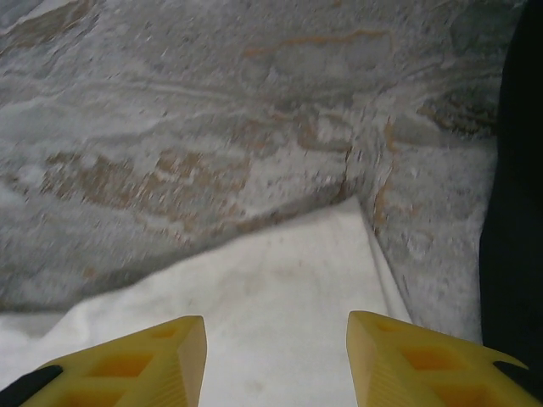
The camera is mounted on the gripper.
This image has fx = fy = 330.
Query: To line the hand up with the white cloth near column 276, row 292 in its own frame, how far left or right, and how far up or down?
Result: right by 0.1 centimeters / down by 4.0 centimeters
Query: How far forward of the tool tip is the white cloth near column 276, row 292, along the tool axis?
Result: roughly 6.3 centimeters
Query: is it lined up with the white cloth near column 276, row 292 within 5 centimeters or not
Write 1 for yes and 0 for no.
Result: 1
